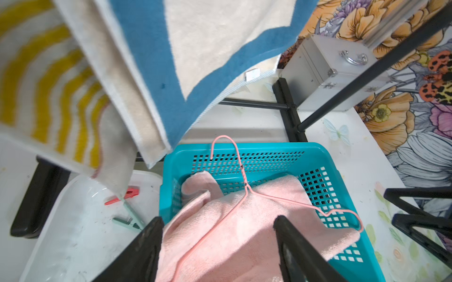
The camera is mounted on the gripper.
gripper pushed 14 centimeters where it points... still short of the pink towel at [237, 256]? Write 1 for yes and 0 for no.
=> 0
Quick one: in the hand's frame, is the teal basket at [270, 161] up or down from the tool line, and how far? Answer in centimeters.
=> down by 11.9 centimeters
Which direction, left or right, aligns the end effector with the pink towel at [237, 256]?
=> right
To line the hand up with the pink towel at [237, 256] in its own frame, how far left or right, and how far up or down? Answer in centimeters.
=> right by 2.6 centimeters, down by 18.3 centimeters
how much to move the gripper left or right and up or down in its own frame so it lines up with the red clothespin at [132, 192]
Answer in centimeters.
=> left by 16.9 centimeters, down by 13.8 centimeters
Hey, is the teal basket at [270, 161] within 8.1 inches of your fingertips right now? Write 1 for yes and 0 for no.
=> 0
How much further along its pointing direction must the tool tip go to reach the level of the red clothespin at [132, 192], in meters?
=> 0.163 meters
